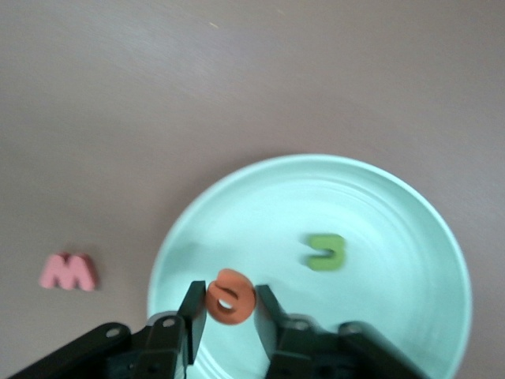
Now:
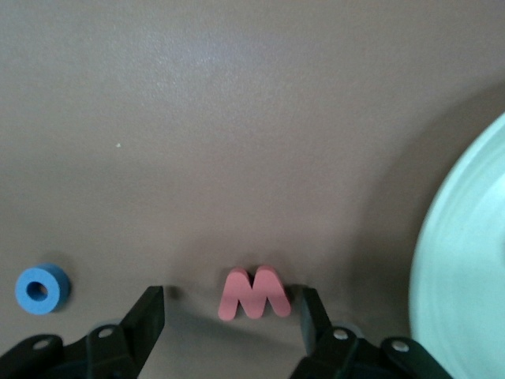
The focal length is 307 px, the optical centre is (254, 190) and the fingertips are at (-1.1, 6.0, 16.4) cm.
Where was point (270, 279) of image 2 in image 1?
[79, 264]
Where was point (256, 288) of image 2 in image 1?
[70, 269]
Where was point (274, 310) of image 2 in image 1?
[79, 286]
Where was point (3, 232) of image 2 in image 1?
out of view
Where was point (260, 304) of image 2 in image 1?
[70, 280]
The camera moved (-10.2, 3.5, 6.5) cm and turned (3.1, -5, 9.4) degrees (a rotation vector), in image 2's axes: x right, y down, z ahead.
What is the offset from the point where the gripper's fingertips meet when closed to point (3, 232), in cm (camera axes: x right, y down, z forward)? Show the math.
Same point in image 1: out of view, so can't triangulate
Depth by eye ≈ 16.4 cm
Right of the camera ≈ -13.6 cm
Down from the camera ≈ 2.3 cm
From the fingertips = (right, down, depth) − fingertips = (-13.6, 2.3, 16.4) − (-1.1, 6.0, 16.4) = (-12.5, -3.7, 0.0) cm
Would closing now pinch that exact spot? no
